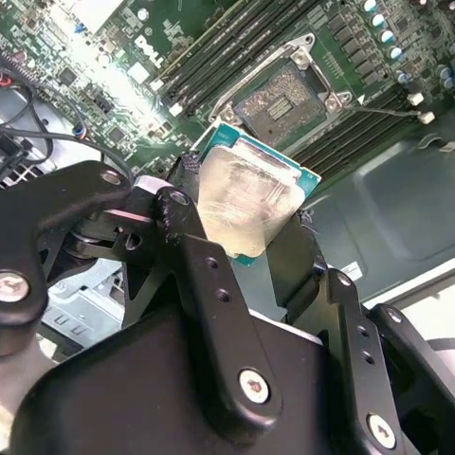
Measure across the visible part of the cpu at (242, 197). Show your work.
Actual size ~ 4.1 cm
Edges: (198, 171), (285, 222)
Size in pixels = sqrt((285 - 198)**2 + (222 - 171)**2) = 101 px
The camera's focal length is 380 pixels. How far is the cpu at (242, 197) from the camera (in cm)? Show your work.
Depth = focal length * actual size / size in pixels = 380 * 4.1 / 101 = 15.4 cm
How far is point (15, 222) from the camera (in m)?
0.073
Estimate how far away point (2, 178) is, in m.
0.270
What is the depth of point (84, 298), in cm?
32.7
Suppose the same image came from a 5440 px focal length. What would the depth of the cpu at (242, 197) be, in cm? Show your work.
Depth = focal length * actual size / size in pixels = 5440 * 4.1 / 101 = 220.8 cm
